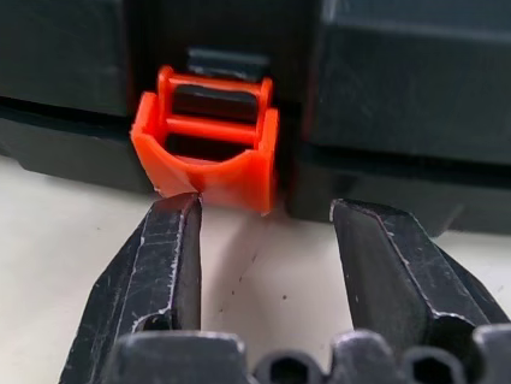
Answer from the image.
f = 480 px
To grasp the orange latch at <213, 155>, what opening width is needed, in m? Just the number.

0.027

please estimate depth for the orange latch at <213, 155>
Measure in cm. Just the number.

9.9

